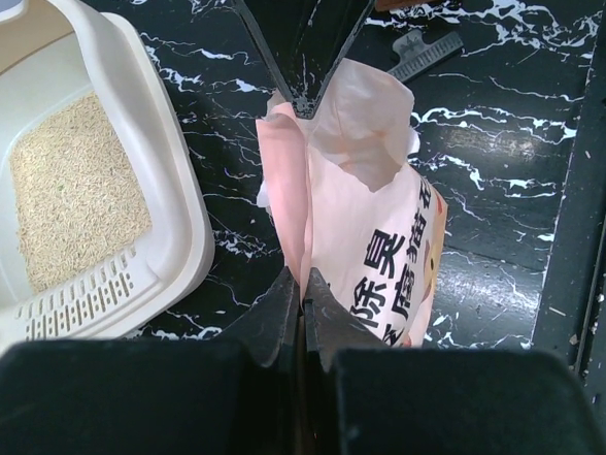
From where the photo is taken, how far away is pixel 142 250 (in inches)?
14.32

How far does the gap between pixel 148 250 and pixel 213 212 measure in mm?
114

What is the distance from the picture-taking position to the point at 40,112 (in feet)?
1.731

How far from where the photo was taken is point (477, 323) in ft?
1.188

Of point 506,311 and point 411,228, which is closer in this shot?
point 411,228

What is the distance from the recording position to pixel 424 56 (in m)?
0.423

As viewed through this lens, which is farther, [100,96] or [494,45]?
[494,45]

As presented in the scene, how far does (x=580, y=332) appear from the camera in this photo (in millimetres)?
346

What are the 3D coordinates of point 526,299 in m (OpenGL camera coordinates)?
(0.200, -0.065, -0.356)

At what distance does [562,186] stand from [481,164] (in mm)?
74

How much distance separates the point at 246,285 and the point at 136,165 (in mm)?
162

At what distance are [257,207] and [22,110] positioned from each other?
342mm

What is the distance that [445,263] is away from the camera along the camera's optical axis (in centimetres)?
38.0

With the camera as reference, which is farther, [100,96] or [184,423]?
[100,96]

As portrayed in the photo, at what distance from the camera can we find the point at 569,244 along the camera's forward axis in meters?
0.366

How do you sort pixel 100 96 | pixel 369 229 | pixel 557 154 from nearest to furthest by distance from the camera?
pixel 369 229 < pixel 100 96 < pixel 557 154

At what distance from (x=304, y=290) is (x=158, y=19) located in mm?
562

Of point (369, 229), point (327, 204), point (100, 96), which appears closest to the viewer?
point (327, 204)

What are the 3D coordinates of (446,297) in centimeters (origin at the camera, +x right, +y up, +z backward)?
(13.4, -6.5, -37.3)

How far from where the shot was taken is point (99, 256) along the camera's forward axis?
465mm

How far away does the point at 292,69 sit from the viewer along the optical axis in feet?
0.663

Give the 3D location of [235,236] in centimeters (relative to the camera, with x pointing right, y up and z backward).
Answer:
(-7.4, -1.0, -44.2)
